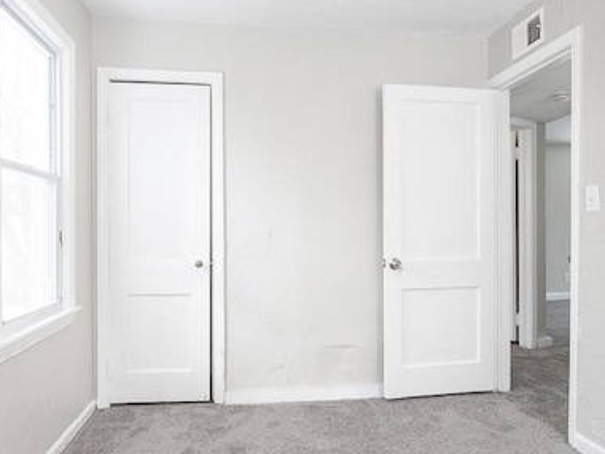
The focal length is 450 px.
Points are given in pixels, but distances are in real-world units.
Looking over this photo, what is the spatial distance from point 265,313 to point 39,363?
130cm

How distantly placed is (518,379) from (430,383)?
817mm

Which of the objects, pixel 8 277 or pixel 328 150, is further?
pixel 328 150

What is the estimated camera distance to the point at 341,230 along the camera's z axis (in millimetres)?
2939

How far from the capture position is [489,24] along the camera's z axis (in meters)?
2.89

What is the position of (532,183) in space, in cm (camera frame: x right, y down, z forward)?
(214, -40, 419)

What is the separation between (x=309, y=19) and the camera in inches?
110

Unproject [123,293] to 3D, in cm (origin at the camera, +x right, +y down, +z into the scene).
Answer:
(-111, 42, 275)

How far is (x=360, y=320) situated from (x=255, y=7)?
2.04 meters

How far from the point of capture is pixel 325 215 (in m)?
2.93

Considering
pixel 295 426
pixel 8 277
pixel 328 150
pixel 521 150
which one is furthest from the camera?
pixel 521 150

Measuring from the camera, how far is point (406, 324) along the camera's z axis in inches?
112

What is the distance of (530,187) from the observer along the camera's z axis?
4194 mm

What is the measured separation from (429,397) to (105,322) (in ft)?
6.83

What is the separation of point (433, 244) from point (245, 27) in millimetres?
1828

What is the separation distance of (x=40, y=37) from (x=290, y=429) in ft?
7.72

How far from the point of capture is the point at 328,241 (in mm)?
2926

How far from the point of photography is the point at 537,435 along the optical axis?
2337 mm

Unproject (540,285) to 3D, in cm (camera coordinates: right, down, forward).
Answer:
(222, 56, 419)

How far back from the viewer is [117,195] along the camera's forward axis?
274cm

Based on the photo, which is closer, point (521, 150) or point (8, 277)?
point (8, 277)

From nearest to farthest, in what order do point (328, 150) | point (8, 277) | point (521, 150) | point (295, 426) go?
point (8, 277), point (295, 426), point (328, 150), point (521, 150)
